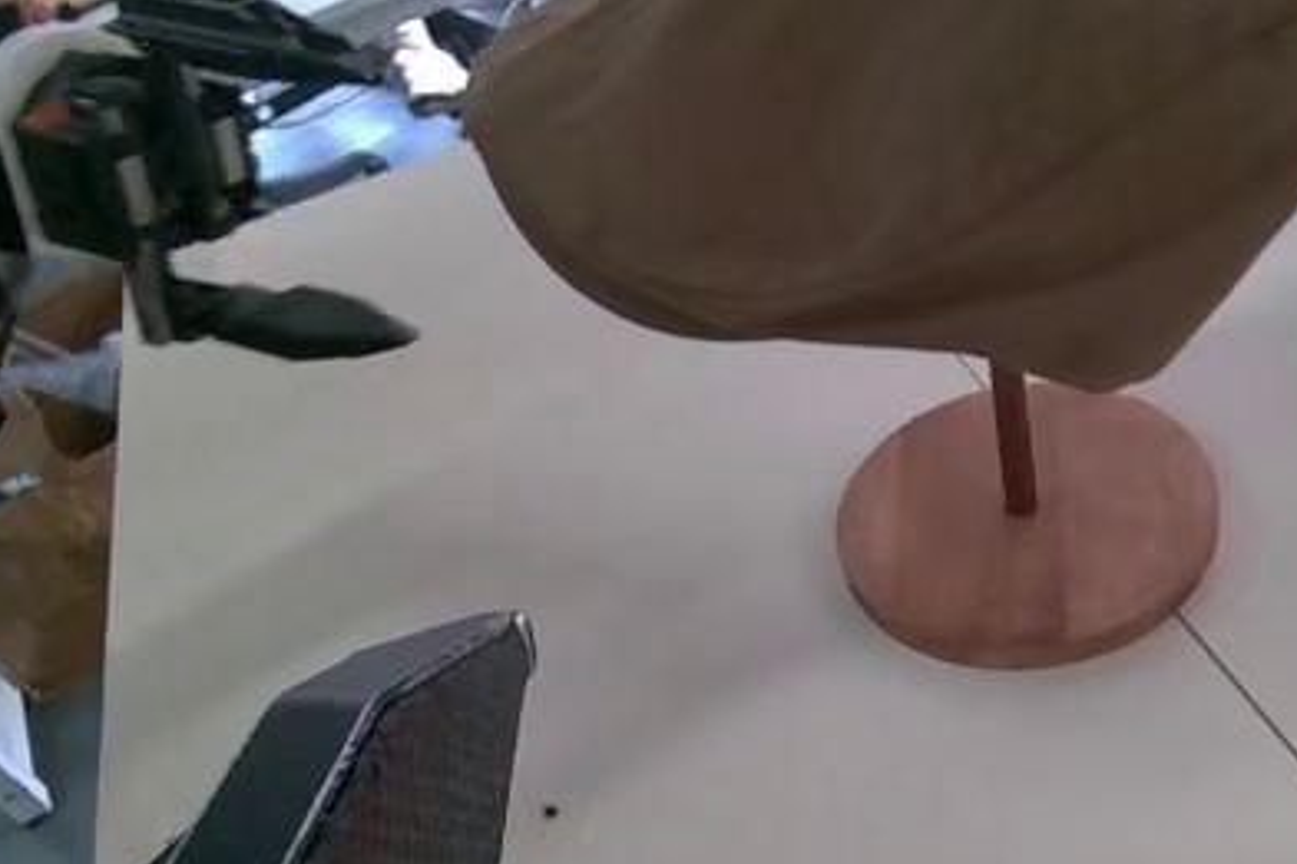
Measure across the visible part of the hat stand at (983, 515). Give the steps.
Real size ≈ 14.0 cm
Edges: (849, 483), (1203, 569)
Size in the image = √((1203 − 849)² + (569 − 483)²) = 364 px
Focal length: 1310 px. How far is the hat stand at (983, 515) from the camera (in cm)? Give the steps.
Distance = focal length × real size / size in the image = 1310 × 14.0 / 364 = 50.4 cm
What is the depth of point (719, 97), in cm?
31.5
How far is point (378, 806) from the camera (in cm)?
7.2
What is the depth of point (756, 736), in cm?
45.1
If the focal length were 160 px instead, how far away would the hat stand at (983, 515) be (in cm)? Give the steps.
Distance = focal length × real size / size in the image = 160 × 14.0 / 364 = 6.2 cm
